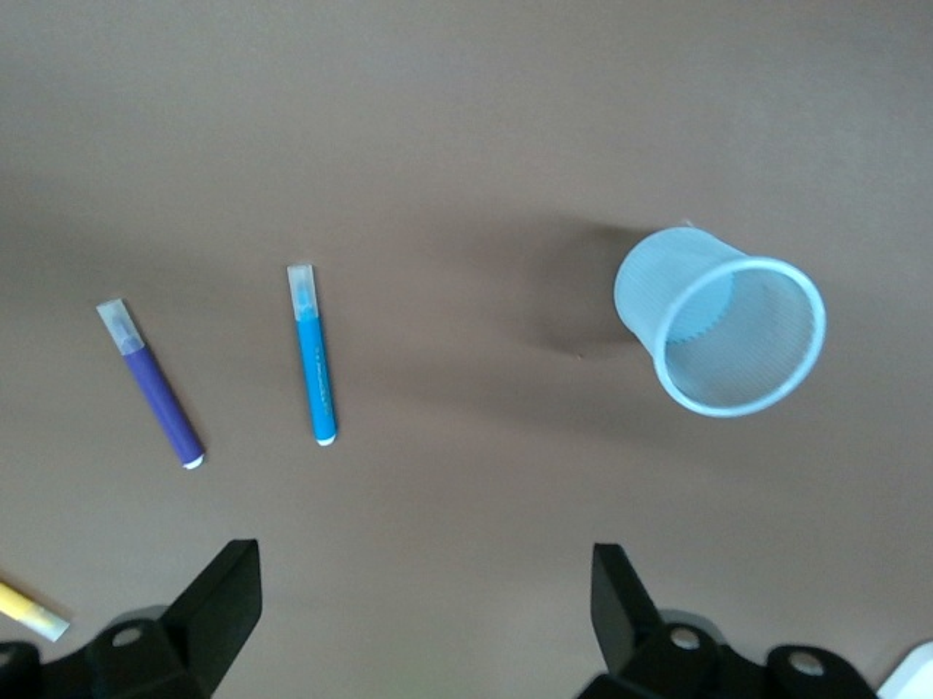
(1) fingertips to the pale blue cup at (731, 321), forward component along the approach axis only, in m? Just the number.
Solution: 0.217
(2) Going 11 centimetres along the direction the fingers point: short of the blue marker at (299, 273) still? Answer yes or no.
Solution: Yes.
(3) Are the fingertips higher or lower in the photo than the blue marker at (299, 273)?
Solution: Lower.
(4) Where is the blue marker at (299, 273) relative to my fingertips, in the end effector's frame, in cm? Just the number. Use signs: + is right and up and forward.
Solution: -9.8, 8.7, 21.6
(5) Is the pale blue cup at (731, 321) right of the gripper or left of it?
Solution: right
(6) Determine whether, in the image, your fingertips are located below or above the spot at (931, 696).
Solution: Above.
